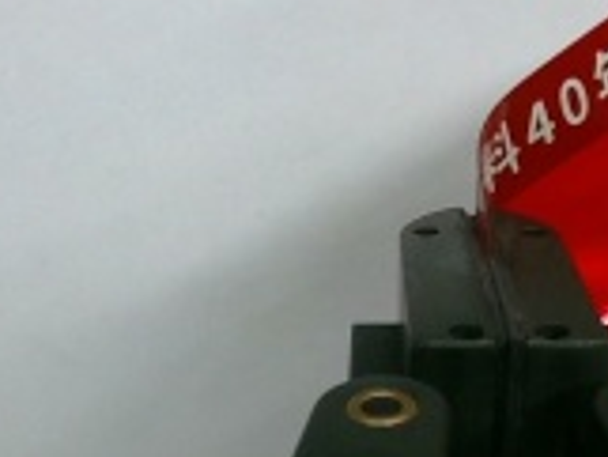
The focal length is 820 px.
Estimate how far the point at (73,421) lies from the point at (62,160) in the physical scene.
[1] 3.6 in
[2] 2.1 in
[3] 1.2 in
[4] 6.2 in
[2]
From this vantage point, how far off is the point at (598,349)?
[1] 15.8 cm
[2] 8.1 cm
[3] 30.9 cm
[2]
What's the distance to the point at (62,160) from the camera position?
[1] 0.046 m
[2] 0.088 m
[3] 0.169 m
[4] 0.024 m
[3]
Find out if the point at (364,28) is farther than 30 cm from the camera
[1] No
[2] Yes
[1]
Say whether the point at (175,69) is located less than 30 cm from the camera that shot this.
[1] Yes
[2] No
[1]
